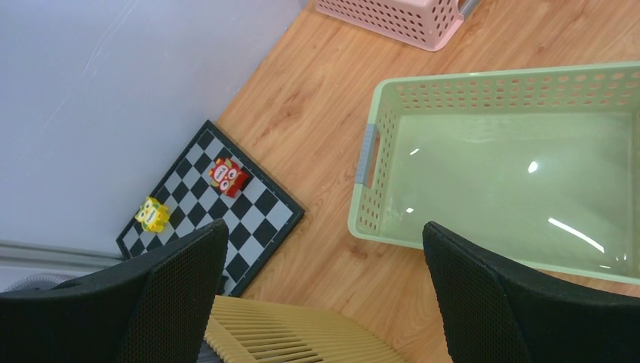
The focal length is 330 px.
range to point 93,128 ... 532mm
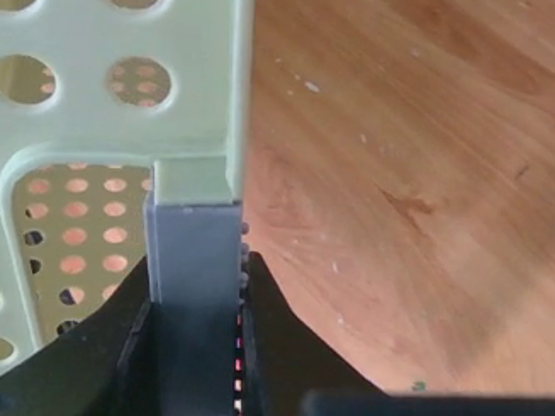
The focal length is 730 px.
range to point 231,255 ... 111mm
